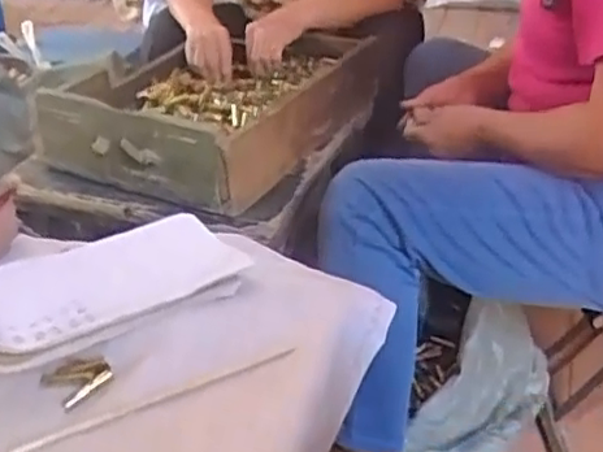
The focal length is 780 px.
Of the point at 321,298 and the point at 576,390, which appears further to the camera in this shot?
the point at 576,390

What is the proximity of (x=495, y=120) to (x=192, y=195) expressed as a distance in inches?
15.83

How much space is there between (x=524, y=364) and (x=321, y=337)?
700 mm

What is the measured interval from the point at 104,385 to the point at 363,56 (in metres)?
0.85

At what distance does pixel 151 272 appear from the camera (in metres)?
0.63

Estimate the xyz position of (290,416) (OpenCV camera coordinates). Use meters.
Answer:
(-0.007, 0.120, 0.495)

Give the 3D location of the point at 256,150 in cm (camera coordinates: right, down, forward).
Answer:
(-5.7, -9.7, 99.8)

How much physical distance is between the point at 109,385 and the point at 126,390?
0.01 metres

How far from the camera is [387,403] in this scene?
977 millimetres

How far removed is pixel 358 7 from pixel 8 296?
1.03m

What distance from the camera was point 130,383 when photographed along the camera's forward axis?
0.54m

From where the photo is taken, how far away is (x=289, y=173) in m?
1.09

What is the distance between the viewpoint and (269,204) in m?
1.00

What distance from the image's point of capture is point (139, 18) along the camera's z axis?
107.99 inches

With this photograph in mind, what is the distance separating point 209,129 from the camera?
3.091 feet

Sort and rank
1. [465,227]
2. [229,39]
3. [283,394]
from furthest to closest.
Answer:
[229,39] → [465,227] → [283,394]

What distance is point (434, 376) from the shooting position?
1242 mm

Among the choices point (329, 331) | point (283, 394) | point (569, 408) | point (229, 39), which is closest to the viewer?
point (283, 394)

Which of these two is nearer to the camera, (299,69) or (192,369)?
(192,369)

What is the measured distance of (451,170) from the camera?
96.9cm

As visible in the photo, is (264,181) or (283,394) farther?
(264,181)

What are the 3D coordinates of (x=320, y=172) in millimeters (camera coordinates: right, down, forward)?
(27, -77, 1121)

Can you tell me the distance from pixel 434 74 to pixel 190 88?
1.428 ft
